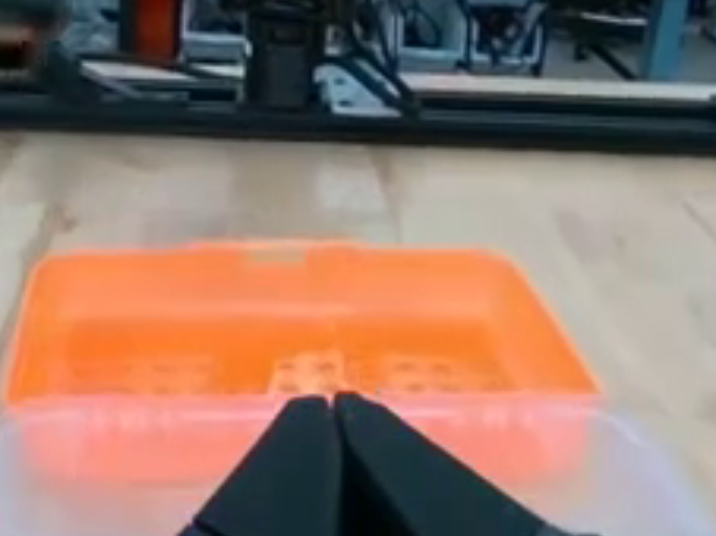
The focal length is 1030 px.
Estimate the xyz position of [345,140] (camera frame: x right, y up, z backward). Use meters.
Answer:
(-0.011, 0.087, -0.703)

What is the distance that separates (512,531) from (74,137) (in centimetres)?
63.9

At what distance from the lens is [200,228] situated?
22.00 inches

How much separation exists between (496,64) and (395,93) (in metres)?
1.646

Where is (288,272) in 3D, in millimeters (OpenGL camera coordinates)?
(-34, -2, -472)

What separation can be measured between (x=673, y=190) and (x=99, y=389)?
16.28 inches

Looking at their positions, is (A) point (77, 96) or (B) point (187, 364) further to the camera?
(A) point (77, 96)

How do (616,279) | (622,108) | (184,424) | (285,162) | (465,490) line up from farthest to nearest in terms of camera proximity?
(622,108) → (285,162) → (616,279) → (184,424) → (465,490)

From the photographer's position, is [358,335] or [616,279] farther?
[616,279]

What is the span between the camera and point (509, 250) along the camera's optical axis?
22.36 inches

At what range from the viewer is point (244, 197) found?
1.988 feet

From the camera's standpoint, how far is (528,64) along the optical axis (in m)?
2.349

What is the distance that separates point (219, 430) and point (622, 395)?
0.613 feet

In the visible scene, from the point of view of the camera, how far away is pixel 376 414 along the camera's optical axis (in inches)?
3.99

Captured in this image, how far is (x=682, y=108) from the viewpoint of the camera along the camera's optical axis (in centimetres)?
75.4

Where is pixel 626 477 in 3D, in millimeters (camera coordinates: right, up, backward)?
(88, -71, -358)

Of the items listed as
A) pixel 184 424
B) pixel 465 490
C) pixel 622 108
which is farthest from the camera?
pixel 622 108

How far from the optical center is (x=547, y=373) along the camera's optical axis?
0.414m

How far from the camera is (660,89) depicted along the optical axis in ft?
2.717

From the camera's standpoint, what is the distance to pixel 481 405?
14.38 inches

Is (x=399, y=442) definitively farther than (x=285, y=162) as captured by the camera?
No
